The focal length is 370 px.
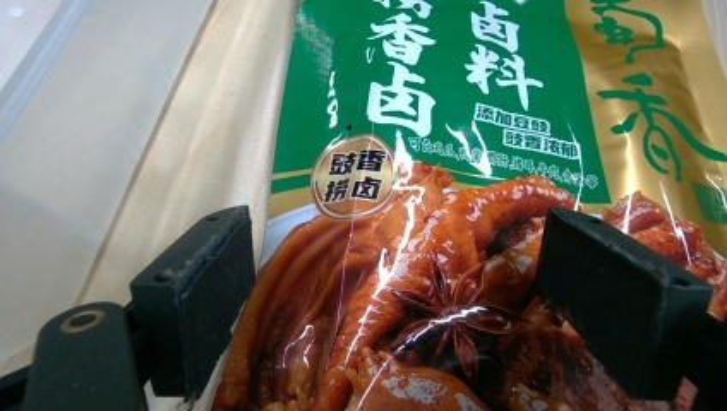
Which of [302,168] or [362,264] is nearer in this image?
[362,264]

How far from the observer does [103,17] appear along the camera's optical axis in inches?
5.36

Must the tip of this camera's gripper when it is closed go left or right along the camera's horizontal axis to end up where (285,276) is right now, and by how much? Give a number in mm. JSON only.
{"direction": "left", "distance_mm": 28}

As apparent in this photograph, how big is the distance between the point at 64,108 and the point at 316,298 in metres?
0.107

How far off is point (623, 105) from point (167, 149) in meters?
0.152

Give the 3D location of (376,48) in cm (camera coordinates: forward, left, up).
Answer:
(12.5, -0.4, 5.3)

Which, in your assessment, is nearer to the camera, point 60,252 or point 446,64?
point 60,252

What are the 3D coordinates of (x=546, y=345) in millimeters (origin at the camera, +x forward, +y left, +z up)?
(83, -41, -31)

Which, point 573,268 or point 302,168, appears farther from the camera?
point 302,168

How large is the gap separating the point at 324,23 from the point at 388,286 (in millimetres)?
98

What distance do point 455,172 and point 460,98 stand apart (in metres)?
0.035

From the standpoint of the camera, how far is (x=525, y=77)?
0.421ft

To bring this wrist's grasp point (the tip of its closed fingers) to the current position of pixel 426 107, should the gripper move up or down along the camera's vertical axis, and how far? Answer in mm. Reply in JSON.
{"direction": "up", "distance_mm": 39}

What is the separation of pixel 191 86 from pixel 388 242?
0.092 meters

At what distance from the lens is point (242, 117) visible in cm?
12.5

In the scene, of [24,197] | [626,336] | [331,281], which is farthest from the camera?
[24,197]

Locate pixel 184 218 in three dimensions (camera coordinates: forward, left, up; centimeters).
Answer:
(10.9, 5.3, -0.4)

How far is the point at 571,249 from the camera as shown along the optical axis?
0.079m

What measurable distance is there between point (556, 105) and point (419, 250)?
3.10 inches

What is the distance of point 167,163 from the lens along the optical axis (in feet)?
0.380

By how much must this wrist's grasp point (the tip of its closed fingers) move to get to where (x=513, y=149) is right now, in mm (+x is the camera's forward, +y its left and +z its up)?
(1, -37, 25)

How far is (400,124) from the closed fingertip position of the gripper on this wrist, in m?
0.032

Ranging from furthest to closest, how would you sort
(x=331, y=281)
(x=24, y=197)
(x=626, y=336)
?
(x=24, y=197) → (x=331, y=281) → (x=626, y=336)

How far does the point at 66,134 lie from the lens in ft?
0.380

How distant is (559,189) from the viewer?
3.96 inches

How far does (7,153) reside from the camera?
0.370 ft

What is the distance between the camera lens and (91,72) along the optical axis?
126 millimetres
